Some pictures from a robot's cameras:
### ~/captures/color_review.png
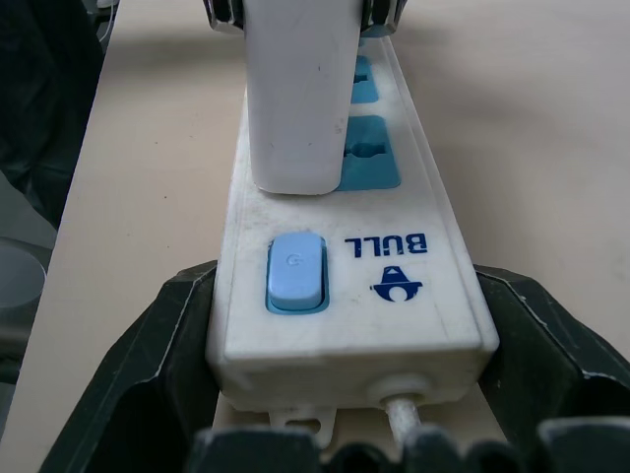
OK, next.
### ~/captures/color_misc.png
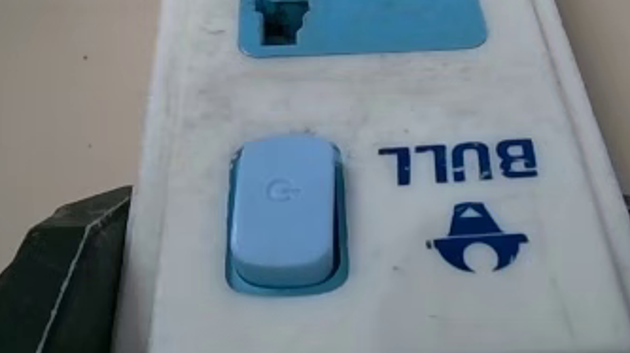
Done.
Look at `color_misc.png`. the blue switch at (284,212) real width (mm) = 12
